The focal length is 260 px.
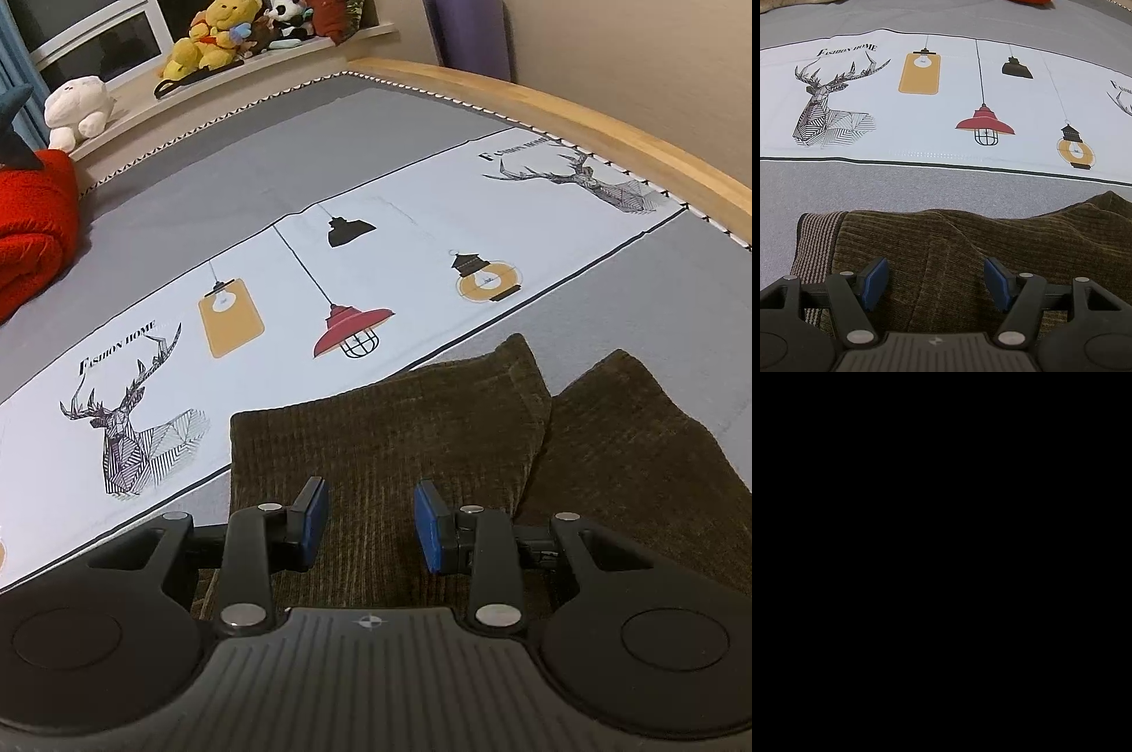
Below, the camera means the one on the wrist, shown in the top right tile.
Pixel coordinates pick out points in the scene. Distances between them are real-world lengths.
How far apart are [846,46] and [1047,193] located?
43.4cm

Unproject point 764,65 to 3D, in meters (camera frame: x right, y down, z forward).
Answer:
(-0.376, -0.261, 0.398)

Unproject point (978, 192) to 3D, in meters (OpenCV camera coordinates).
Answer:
(0.037, 0.008, 0.286)

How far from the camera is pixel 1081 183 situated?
0.998ft

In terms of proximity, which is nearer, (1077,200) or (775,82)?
(1077,200)

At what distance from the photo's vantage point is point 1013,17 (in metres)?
0.532

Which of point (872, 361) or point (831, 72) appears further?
point (831, 72)

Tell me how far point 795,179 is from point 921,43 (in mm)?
329

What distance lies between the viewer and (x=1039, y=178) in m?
0.302

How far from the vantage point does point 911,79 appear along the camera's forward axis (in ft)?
1.227

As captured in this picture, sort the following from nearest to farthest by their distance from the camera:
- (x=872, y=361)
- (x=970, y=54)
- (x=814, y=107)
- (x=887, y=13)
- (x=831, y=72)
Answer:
(x=872, y=361) < (x=814, y=107) < (x=831, y=72) < (x=970, y=54) < (x=887, y=13)

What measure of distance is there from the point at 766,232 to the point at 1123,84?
0.699 m

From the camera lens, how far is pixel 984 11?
533 mm

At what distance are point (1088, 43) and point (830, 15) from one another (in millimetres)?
658

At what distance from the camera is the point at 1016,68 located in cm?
41.3

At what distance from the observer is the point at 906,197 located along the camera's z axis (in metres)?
0.278

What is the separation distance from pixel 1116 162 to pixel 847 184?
0.376 metres

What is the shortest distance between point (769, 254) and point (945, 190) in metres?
0.213

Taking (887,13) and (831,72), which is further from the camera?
(887,13)

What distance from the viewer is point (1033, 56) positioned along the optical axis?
17.37 inches

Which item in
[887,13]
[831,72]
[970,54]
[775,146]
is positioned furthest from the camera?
[887,13]

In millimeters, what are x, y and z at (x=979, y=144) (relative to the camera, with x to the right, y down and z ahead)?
(42, -53, 320)

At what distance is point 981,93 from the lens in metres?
0.369
